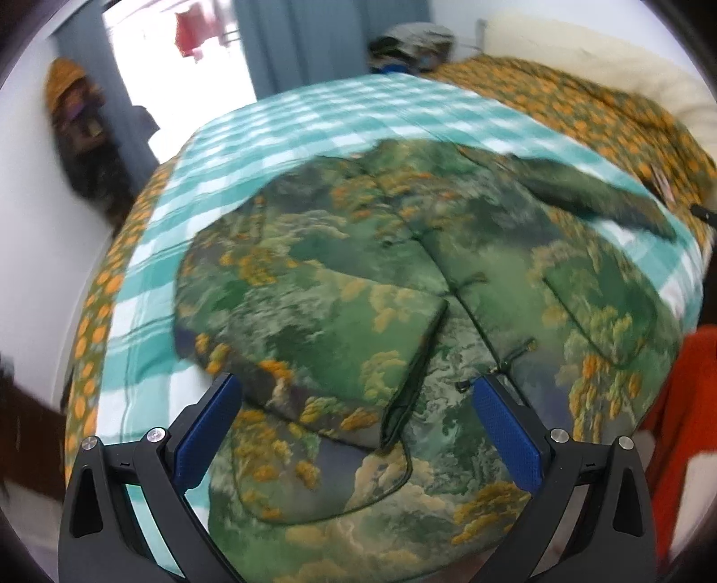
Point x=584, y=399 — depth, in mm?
About 160 mm
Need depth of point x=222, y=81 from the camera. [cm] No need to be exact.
About 176 cm
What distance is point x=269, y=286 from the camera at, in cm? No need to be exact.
About 28 cm
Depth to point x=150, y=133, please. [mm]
About 1572 mm
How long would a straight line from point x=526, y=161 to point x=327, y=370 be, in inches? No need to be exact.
About 20 in
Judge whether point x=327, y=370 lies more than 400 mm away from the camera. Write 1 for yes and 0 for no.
0
